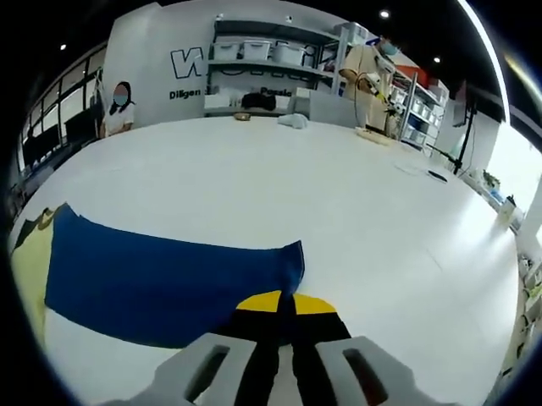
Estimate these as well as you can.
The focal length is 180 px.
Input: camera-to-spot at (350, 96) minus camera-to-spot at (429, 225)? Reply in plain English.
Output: Roughly 740 mm farther from the camera.
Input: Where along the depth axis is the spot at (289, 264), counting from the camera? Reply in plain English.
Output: 145 mm or so.
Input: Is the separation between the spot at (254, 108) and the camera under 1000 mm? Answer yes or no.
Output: No.
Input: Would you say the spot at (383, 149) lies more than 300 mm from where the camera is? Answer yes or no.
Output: Yes.
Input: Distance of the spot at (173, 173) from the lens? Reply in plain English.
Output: Roughly 274 mm from the viewpoint.
